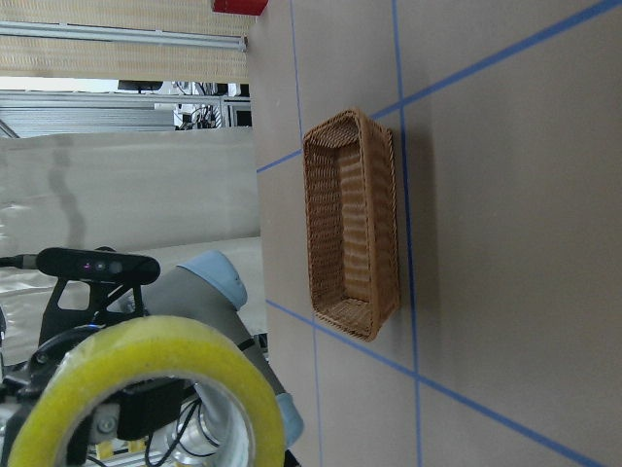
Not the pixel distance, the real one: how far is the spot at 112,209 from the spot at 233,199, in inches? Somewhere around 19.1 inches.
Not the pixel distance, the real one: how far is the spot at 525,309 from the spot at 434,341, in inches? Somewhere around 6.9 inches.
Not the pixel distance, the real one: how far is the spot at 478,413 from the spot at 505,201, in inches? Somewhere around 10.6 inches.
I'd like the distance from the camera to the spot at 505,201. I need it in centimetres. It's 49.4 centimetres away.
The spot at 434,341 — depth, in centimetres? The spot at 434,341 sits about 63.2 centimetres away.
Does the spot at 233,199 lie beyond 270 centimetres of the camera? no
